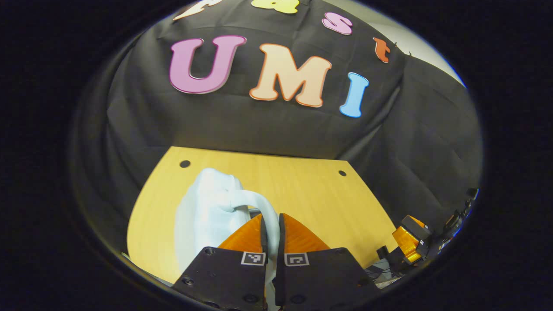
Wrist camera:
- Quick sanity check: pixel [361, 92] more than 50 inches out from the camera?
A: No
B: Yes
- A
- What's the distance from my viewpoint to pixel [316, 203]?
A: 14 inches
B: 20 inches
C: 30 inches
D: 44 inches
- B
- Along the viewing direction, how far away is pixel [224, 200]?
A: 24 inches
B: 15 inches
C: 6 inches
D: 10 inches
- C
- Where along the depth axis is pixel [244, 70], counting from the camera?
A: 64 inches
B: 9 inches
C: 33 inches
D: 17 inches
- D
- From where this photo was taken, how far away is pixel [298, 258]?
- 2 inches
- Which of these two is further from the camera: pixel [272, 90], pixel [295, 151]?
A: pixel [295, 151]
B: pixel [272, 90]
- A
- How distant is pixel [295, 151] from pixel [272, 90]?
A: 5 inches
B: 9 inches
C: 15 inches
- C
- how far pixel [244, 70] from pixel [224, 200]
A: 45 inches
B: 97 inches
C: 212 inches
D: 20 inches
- D
